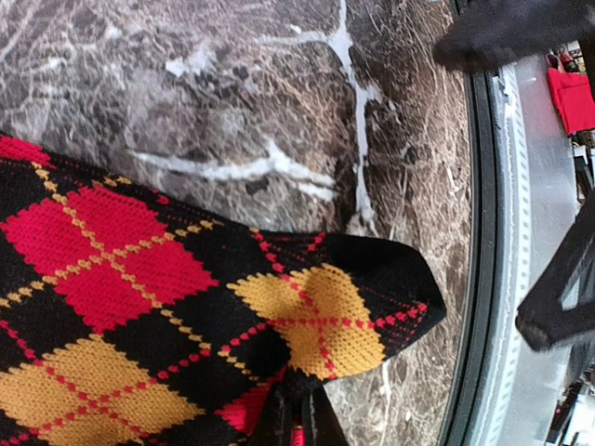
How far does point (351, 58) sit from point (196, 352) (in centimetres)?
13.1

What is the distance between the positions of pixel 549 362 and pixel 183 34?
1.671ft

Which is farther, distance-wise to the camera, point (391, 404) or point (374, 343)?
point (391, 404)

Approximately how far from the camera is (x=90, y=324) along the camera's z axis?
63 millimetres

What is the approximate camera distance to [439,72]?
169 millimetres

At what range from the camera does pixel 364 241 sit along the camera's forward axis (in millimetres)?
103

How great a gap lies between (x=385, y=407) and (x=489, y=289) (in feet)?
0.383

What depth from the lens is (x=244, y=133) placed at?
100mm

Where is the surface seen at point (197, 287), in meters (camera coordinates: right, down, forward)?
(-0.024, 0.016, 0.079)

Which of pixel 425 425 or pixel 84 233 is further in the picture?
pixel 425 425

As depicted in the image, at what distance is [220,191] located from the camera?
0.311 ft

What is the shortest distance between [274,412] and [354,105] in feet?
0.381

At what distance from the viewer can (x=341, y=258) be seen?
3.77 inches

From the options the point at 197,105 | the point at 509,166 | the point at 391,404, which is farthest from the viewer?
the point at 509,166

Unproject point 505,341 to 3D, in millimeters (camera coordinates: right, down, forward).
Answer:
(168, 91, 199)

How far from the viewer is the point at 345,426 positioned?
11.6cm

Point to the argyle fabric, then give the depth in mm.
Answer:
(186,307), 77 mm

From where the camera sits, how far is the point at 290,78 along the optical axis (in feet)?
0.362
